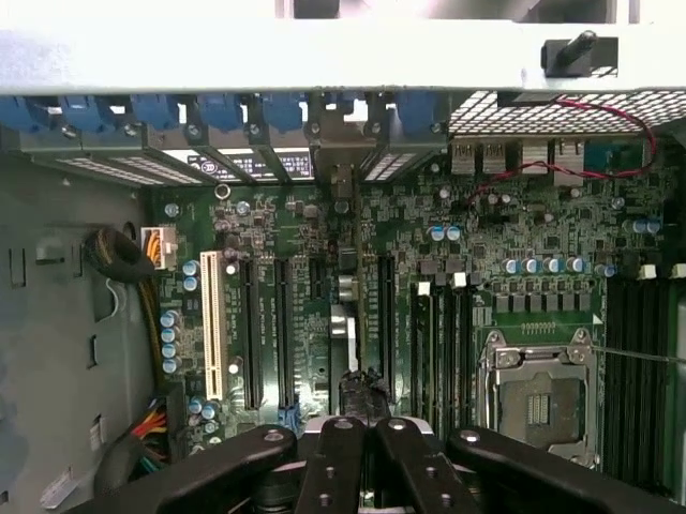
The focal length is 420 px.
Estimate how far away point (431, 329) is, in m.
0.256
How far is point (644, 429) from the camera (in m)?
0.266
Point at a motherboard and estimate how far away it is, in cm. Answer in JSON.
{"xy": [448, 293], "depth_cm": 25.2}
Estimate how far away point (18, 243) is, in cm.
14.9
